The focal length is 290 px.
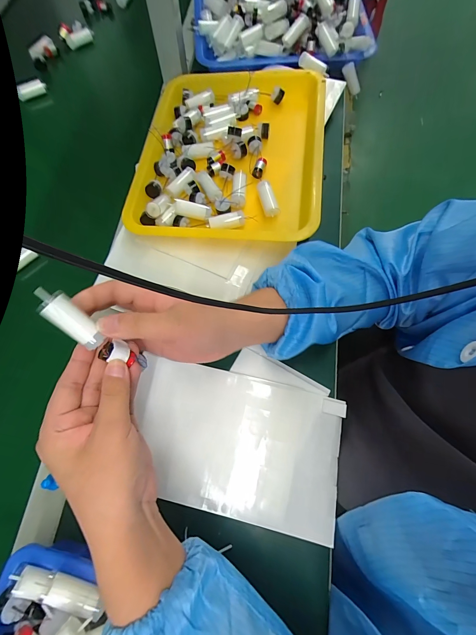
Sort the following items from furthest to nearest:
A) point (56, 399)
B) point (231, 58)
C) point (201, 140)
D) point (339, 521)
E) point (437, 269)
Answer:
point (231, 58)
point (201, 140)
point (339, 521)
point (437, 269)
point (56, 399)

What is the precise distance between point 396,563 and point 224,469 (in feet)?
0.583

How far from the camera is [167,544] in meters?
0.223

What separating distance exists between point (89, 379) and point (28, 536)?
22.1cm

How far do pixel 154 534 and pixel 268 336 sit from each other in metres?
0.198

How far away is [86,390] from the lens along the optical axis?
248 mm

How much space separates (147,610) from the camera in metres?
0.191

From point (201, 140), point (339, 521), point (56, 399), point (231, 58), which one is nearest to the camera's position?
point (56, 399)

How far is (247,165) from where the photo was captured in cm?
45.5

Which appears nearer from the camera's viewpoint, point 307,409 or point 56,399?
point 56,399

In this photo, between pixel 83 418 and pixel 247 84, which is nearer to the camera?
pixel 83 418

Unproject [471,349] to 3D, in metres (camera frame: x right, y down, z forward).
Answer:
(0.186, 0.025, 0.233)

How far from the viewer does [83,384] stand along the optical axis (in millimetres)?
246

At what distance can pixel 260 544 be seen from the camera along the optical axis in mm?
307

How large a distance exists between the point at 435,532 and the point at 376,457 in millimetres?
97

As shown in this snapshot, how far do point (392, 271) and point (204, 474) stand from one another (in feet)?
1.009

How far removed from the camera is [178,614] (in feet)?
0.608

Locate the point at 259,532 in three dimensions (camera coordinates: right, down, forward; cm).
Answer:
(2.3, 22.8, 31.0)

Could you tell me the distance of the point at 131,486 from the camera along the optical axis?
213 mm

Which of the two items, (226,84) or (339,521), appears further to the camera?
(226,84)

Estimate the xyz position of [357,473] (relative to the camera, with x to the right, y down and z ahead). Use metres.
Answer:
(0.126, 0.164, 0.306)

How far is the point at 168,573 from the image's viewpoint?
0.685 ft

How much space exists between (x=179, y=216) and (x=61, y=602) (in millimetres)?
404
